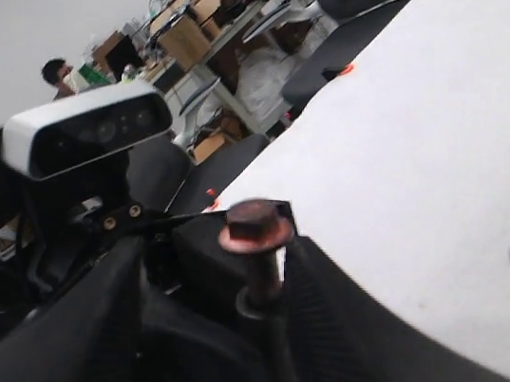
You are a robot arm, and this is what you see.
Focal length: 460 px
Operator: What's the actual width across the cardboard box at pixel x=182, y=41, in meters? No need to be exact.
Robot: Looks like 0.22 meters.
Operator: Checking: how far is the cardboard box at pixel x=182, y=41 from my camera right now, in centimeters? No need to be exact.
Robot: The cardboard box at pixel x=182, y=41 sits about 239 centimeters away.
